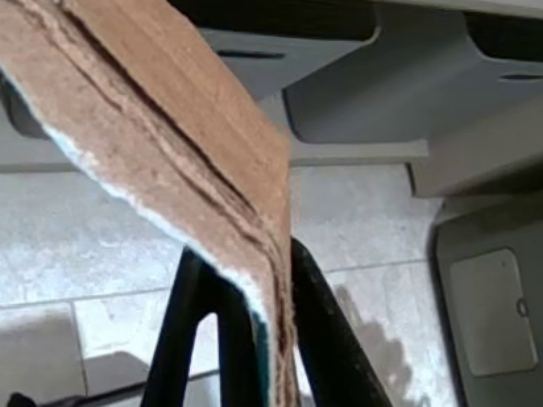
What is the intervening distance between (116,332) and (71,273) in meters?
0.09

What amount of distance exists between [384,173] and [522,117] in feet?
0.68

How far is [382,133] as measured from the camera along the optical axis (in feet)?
3.81

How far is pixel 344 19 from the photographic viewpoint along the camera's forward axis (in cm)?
80.4

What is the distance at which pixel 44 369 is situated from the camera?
89.0cm

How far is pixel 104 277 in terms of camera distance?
96.3cm

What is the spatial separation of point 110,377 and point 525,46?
57.6 cm

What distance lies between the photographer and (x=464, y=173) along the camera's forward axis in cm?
123.7

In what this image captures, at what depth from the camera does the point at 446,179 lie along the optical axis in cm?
126.2

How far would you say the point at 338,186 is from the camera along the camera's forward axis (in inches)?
47.51

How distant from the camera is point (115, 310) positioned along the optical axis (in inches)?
37.74

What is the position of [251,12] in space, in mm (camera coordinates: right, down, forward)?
(-23, -166, 777)

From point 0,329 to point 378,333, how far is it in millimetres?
532

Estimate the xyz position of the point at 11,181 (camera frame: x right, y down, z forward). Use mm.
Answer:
(-291, -24, 926)

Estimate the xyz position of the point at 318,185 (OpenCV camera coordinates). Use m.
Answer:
(0.055, -0.022, 1.185)

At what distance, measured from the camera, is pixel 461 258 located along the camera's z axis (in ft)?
4.04
